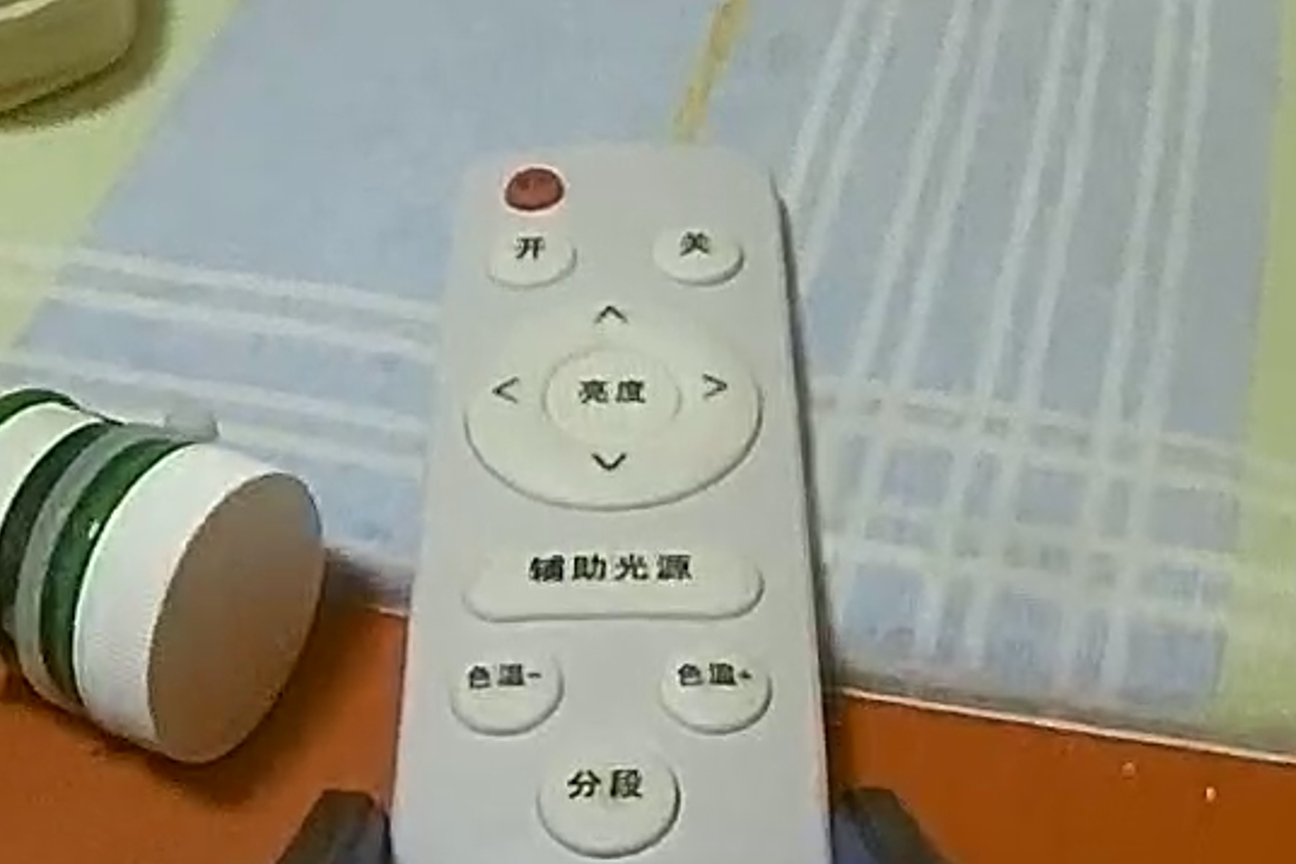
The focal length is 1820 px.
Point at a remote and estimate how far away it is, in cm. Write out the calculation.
Pixel: (611, 667)
Endpoints: (399, 739), (824, 739)
Apparent span = 824 - 399 = 425 px
Physical span ≈ 3.5 cm
Distance = focal length × physical span / apparent span = 1820 × 3.5 / 425 = 15.0 cm
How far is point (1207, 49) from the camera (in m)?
0.240
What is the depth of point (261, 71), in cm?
25.2
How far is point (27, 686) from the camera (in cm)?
19.2
